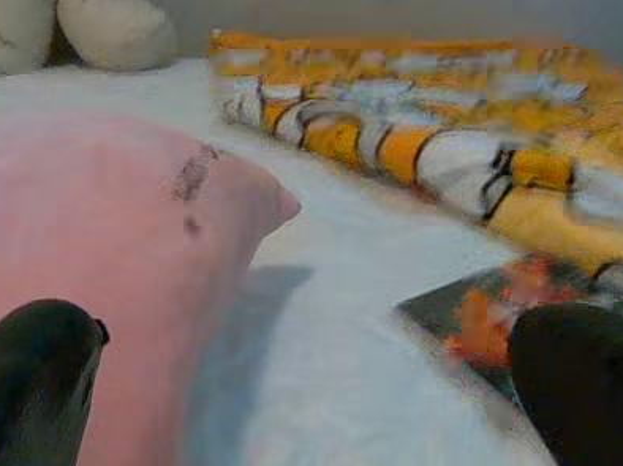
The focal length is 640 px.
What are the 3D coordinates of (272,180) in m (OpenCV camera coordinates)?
(-0.028, -0.035, 0.448)

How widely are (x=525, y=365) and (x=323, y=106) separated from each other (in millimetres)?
661

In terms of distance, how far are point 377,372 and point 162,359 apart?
7.15 inches

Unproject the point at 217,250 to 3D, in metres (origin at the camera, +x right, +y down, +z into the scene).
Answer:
(-0.047, 0.009, 0.320)

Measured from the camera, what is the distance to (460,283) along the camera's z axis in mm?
470

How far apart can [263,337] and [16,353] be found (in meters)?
0.353

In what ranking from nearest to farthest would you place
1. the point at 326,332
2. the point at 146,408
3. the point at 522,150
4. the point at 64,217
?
the point at 146,408 < the point at 64,217 < the point at 326,332 < the point at 522,150

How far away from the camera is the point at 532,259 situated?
0.495 metres

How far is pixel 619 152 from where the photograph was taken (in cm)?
64.8

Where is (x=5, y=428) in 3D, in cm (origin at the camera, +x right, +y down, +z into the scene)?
(-3.2, 2.1, 6.5)

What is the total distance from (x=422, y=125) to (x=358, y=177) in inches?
3.35

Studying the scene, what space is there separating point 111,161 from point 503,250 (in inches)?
13.40

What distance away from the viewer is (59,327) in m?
0.088

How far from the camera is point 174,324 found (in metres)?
0.261

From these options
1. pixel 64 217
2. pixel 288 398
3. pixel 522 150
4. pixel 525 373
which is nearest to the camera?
pixel 525 373

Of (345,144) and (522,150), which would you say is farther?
(345,144)

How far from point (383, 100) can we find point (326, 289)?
530mm

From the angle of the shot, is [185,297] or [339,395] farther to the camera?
[339,395]

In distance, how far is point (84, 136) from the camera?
341 millimetres

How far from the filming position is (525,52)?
4.249 feet

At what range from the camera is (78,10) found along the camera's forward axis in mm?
1097

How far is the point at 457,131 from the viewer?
0.632 metres

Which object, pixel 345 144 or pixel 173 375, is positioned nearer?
pixel 173 375
